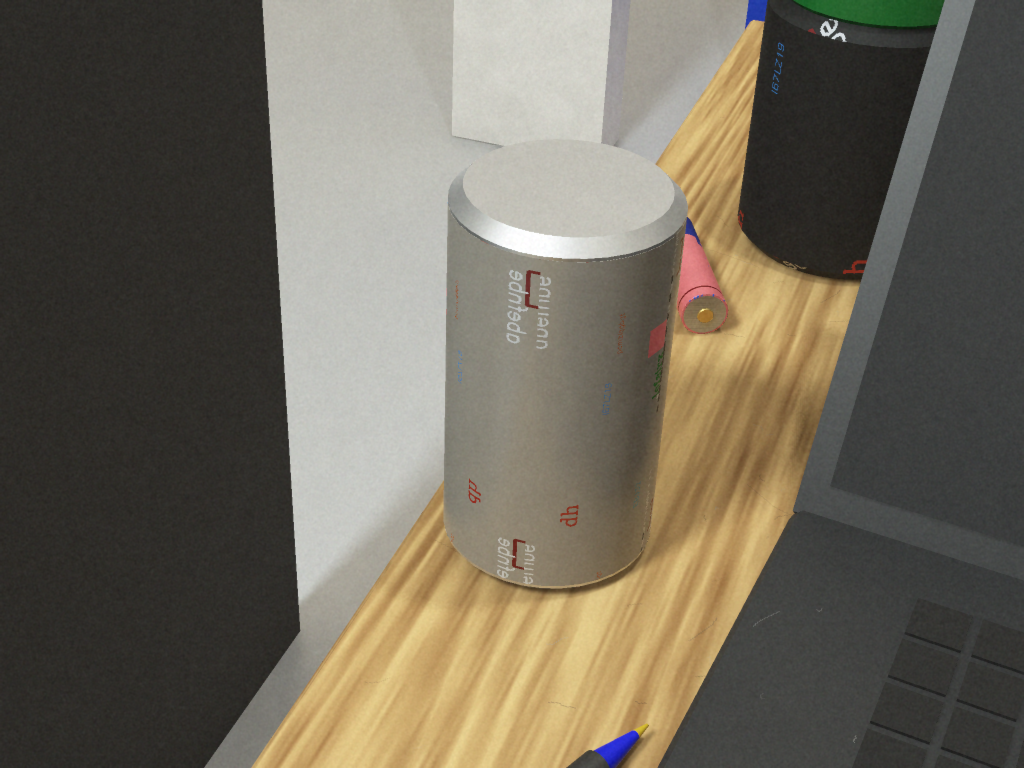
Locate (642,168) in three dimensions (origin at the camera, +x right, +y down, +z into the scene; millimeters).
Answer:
(37, -60, 420)

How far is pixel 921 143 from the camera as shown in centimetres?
46.3

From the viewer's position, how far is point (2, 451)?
2.669ft

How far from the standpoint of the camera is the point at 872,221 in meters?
0.593

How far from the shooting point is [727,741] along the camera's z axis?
15.44 inches

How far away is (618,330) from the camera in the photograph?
401 mm

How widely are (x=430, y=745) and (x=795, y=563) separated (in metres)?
0.125

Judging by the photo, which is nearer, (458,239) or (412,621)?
(458,239)

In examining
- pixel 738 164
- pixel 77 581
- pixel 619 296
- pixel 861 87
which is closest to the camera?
pixel 619 296

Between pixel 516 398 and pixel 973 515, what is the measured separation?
0.489 feet

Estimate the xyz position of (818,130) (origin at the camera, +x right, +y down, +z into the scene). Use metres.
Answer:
(0.118, -0.098, 0.577)

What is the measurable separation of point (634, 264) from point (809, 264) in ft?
0.773

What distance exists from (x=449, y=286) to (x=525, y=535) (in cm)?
7.8

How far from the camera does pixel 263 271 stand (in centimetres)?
106.5

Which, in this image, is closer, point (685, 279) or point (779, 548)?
point (779, 548)

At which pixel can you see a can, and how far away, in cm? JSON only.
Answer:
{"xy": [557, 357], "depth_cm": 40.2}

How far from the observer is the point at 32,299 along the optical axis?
0.807m

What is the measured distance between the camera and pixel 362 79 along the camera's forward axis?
88.93 inches
